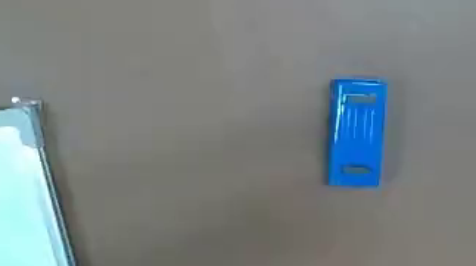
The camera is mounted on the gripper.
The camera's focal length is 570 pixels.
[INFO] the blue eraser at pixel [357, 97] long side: 10.9 cm
